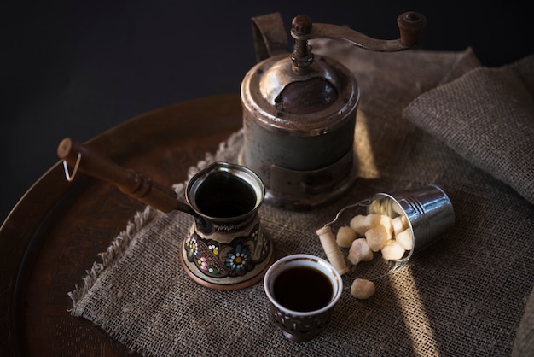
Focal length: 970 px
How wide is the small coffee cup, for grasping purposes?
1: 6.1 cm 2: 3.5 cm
1
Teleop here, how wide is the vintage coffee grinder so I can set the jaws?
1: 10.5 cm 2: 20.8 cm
1
